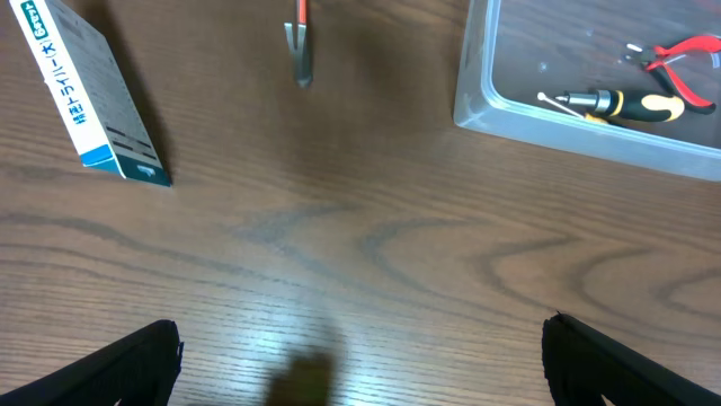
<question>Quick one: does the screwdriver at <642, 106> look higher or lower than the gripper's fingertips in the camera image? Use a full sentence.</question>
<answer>The screwdriver at <642, 106> is higher in the camera image.</answer>
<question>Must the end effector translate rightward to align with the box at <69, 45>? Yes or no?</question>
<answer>No.</answer>
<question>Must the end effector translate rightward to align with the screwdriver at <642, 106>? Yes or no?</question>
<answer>Yes.</answer>
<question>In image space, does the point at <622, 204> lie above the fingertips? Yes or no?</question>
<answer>Yes.</answer>
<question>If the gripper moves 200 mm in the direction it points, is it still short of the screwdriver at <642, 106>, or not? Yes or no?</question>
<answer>Yes.</answer>
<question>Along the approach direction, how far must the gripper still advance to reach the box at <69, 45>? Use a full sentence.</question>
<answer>In the pointing direction, the distance still to close between the jaws and the box at <69, 45> is 8.1 in.</answer>
